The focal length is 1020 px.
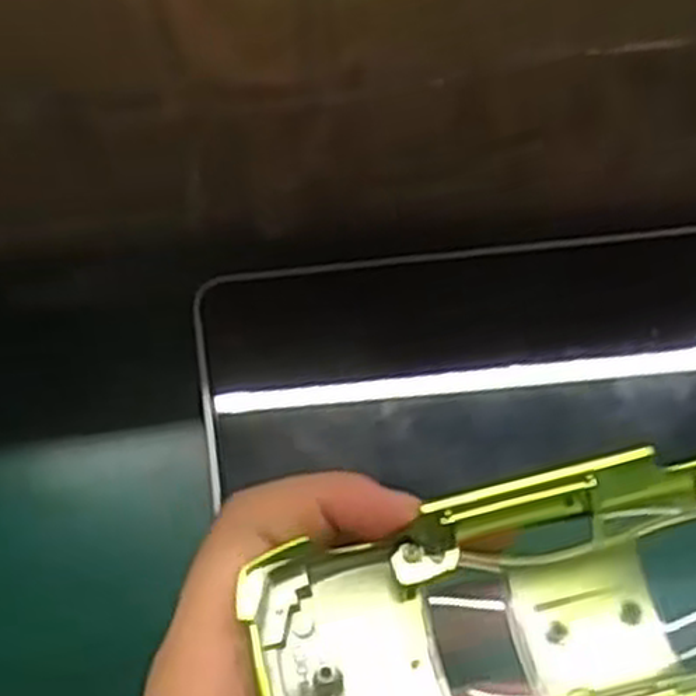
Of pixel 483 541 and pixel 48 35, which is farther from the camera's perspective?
pixel 483 541

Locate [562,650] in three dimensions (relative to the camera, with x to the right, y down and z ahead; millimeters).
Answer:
(49, 69, 228)

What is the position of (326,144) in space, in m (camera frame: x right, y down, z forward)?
(-0.005, -0.047, 0.240)

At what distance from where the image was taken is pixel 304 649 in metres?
0.217

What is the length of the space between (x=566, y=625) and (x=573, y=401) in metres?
0.076

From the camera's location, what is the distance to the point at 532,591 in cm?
23.4

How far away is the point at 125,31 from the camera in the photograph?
19.3 centimetres

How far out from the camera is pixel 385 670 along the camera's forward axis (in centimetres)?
21.7

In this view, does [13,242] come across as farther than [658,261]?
No

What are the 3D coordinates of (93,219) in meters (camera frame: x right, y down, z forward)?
(-0.064, -0.032, 0.265)

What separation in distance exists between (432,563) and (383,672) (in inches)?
1.00

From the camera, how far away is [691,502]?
23.4cm

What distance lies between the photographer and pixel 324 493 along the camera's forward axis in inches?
8.78

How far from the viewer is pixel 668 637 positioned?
0.229 meters

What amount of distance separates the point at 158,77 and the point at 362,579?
4.48 inches

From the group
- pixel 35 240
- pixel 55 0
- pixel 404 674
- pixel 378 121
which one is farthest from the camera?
pixel 35 240

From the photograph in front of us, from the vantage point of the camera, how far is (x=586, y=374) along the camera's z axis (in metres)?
0.293

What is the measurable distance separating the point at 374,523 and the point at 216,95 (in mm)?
97

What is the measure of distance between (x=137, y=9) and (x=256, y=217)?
0.076 m

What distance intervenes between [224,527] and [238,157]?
0.085m

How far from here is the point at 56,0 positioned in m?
0.186

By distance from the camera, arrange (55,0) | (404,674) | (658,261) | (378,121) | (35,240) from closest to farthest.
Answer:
(55,0) < (404,674) < (378,121) < (35,240) < (658,261)
